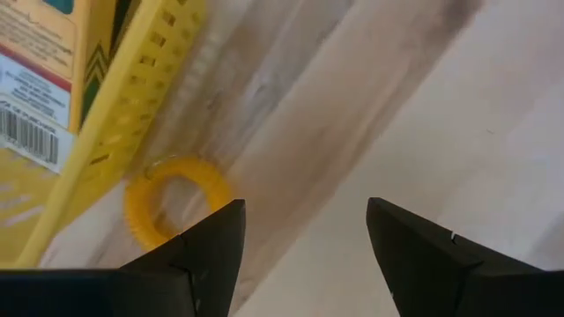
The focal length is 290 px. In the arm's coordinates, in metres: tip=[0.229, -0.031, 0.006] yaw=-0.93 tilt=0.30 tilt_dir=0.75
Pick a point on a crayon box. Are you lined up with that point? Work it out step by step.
Crayon box: pixel (40, 80)
Going straight down, the gripper lands at: (308, 201)
Error right in the image ≈ -0.089 m
Error up in the image ≈ 0.046 m
Image right, in the arm's axes = (cos(yaw), sin(yaw)) = (cos(-0.93), sin(-0.93)) = (0.598, -0.802)
Image up, in the arm's axes = (-sin(yaw), cos(yaw)) = (0.802, 0.598)
Move = error right * image right + error up * image up = -0.089 * (0.598, -0.802) + 0.046 * (0.802, 0.598) = (-0.016, 0.099) m
Target = tip + move = (0.229, -0.031) + (-0.016, 0.099) = (0.213, 0.068) m
Length of the move = sqrt((-0.016)^2 + 0.099^2) = 0.100 m
Lined up (within 0.02 m)? 0.100 >= 0.02, so no
